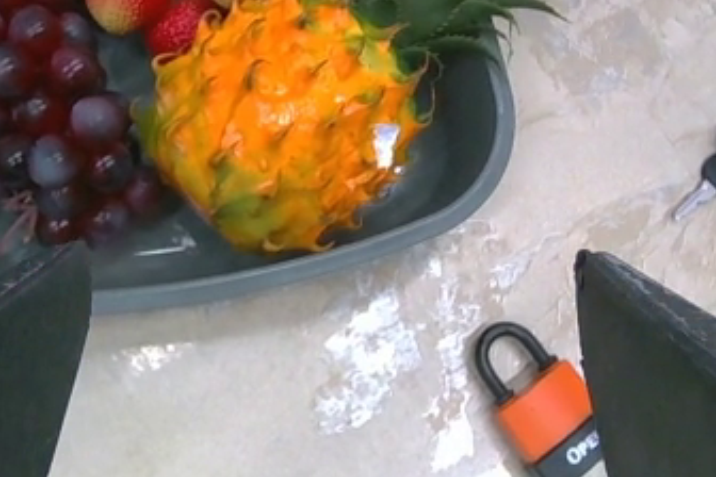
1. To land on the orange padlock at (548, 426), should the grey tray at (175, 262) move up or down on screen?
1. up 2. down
2.
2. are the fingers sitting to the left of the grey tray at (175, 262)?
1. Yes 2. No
2.
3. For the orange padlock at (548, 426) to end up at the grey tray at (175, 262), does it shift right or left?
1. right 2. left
2.
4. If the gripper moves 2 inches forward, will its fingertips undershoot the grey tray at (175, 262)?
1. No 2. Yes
2.
